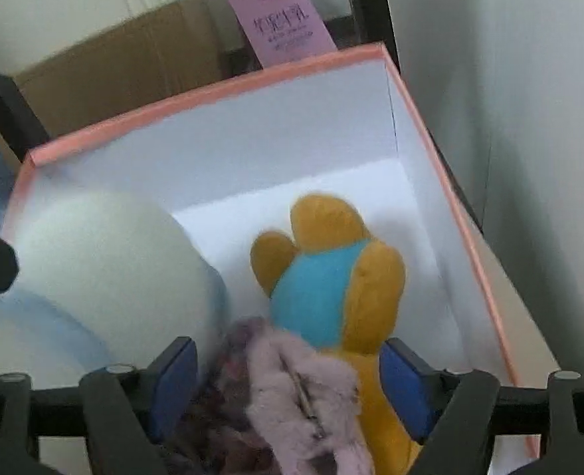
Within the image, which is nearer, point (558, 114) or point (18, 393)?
point (18, 393)

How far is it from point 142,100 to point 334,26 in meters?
0.525

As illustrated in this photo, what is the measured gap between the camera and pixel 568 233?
0.335 metres

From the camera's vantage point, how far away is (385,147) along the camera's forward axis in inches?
15.42

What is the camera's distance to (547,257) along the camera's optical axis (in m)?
0.390

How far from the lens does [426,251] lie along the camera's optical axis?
340mm

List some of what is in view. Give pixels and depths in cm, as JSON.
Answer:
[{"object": "cardboard box", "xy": [107, 59], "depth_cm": 63.7}, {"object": "pink carton", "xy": [280, 19], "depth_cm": 91.2}]

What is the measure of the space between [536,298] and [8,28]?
1.684ft

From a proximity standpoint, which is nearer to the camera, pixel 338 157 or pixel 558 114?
pixel 558 114

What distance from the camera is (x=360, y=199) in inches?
15.26

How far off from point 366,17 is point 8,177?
1.010 feet

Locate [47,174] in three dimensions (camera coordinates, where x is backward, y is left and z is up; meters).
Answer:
(-0.364, 0.197, 0.050)

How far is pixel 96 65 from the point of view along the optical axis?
2.083ft

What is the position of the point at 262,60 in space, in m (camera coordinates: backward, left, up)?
(-0.913, 0.056, 0.341)

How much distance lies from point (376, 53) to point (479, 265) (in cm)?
18.1

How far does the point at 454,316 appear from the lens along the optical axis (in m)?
0.305

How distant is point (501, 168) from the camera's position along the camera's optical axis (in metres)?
0.491

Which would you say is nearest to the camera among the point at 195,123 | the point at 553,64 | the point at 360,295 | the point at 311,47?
the point at 360,295
